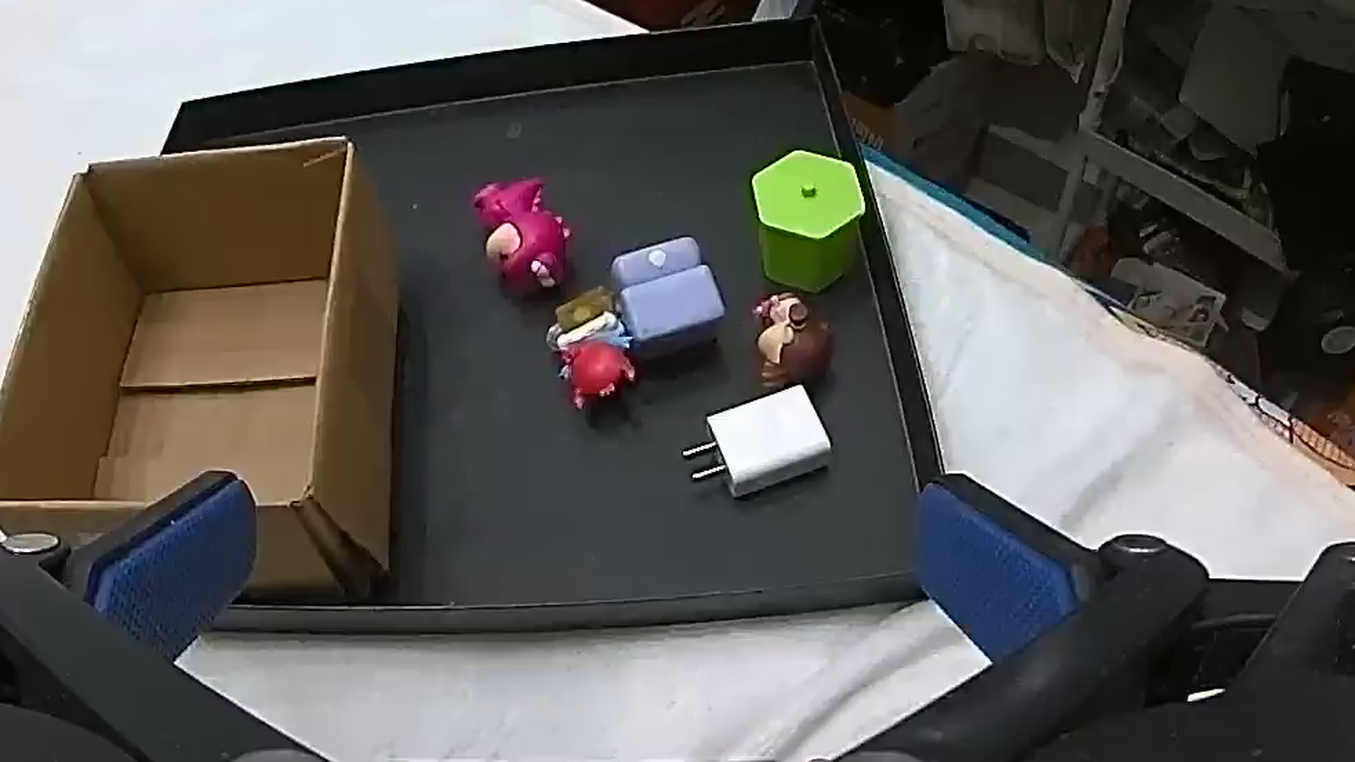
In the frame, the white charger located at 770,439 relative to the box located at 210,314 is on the right.
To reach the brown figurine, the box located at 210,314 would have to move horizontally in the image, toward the right.
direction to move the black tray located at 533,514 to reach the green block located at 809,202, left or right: right
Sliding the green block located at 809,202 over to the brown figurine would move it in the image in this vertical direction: down.
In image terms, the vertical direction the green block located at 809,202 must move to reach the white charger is down.
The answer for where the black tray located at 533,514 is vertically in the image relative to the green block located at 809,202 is down.
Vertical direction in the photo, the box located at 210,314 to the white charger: down.
